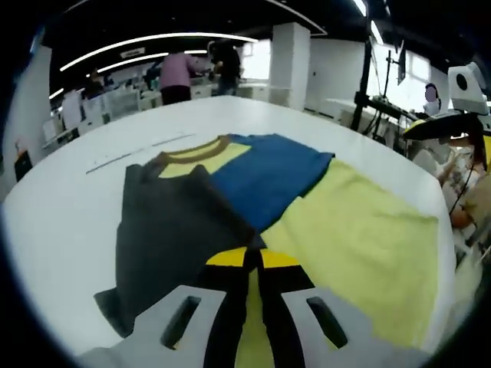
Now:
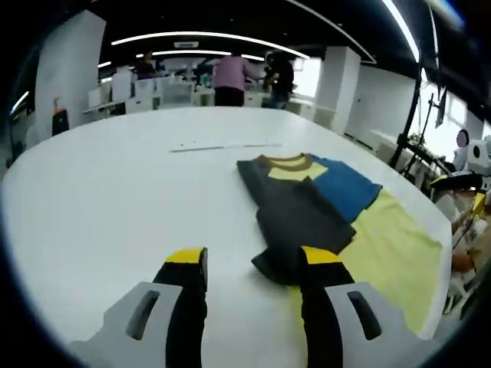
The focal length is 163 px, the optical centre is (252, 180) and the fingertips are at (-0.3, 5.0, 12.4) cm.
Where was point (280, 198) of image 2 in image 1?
[160, 204]
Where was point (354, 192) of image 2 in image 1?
[287, 171]
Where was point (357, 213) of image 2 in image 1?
[286, 204]
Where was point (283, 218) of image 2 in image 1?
[144, 235]
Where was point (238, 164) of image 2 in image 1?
[127, 170]
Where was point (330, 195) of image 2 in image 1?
[238, 185]
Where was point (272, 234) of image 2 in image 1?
[123, 262]
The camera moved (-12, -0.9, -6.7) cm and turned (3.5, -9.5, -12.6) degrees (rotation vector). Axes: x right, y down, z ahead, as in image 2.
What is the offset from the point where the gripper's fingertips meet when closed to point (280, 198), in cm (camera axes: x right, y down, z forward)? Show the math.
In image 1: (160, 204)
Lens distortion: too large to triangulate
Depth ≈ 23.2 cm
Right of the camera = (x - centre x) * depth / focal length = (280 - 252) * 23.2 / 163 = 4.0 cm
Down from the camera = (y - centre y) * depth / focal length = (198 - 180) * 23.2 / 163 = 2.6 cm
Offset = (right, down, depth) - fingertips = (4.0, 2.6, 23.2) - (-0.3, 5.0, 12.4) = (4.3, -2.4, 10.8) cm
Between the fingers? no
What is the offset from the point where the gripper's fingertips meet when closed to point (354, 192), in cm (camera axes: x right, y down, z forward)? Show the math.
In image 1: (287, 171)
Lens distortion: too large to triangulate
Depth ≈ 27.4 cm
Right of the camera ≈ 20.0 cm
Down from the camera ≈ 2.3 cm
Offset = (right, down, depth) - fingertips = (20.0, 2.3, 27.4) - (-0.3, 5.0, 12.4) = (20.3, -2.7, 15.0) cm
Between the fingers? no
